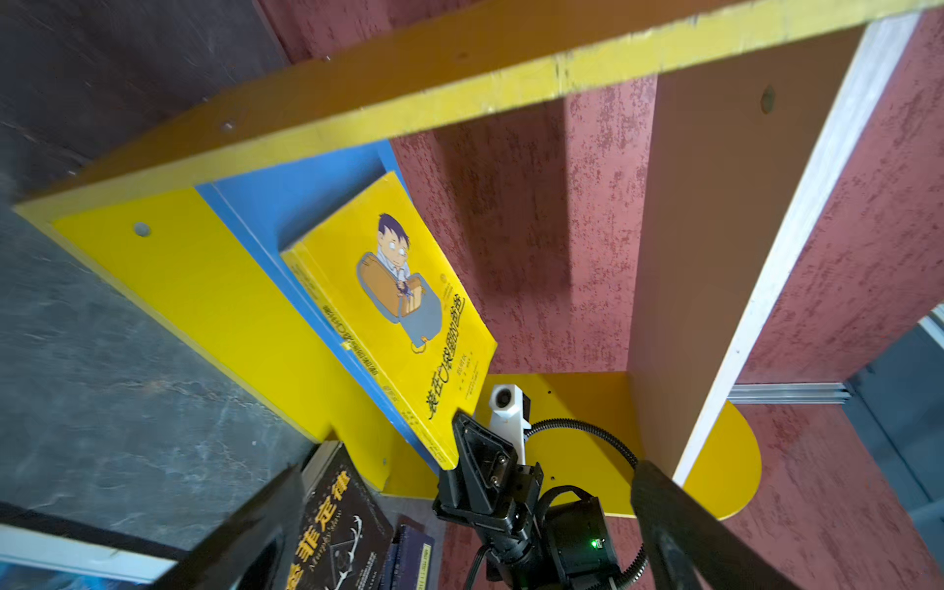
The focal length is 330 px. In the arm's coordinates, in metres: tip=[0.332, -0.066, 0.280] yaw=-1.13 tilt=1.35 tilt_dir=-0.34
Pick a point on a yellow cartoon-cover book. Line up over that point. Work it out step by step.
Yellow cartoon-cover book: pixel (375, 273)
Where the gripper would land: left of the image
Gap right in the image ≈ 0.101 m
Gap up in the image ≈ 0.107 m
Image right, in the arm's axes = (cos(yaw), sin(yaw)) = (cos(-1.13), sin(-1.13)) = (0.427, -0.904)
Image up, in the arm's axes = (-sin(yaw), cos(yaw)) = (0.904, 0.427)
Move = gap right × image right + gap up × image up = 0.101 × (0.427, -0.904) + 0.107 × (0.904, 0.427) = (0.140, -0.046) m
New position = tip + move = (0.332, -0.066) + (0.140, -0.046) = (0.472, -0.112) m
Distance to move = √(0.140² + (-0.046)²) = 0.147 m
Lined up already (within 0.02 m)? 0.147 ≥ 0.02, so no
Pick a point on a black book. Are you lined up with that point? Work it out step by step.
Black book: pixel (345, 533)
Where the gripper would land: left of the image
Gap right in the image ≈ 0.309 m
Gap up in the image ≈ -0.123 m
Image right, in the arm's axes = (cos(yaw), sin(yaw)) = (cos(-1.13), sin(-1.13)) = (0.427, -0.904)
Image up, in the arm's axes = (-sin(yaw), cos(yaw)) = (0.904, 0.427)
Move = gap right × image right + gap up × image up = 0.309 × (0.427, -0.904) + (-0.123) × (0.904, 0.427) = (0.021, -0.332) m
New position = tip + move = (0.332, -0.066) + (0.021, -0.332) = (0.353, -0.398) m
Distance to move = √(0.021² + (-0.332)²) = 0.333 m
Lined up (within 0.02 m)? 0.333 ≥ 0.02, so no
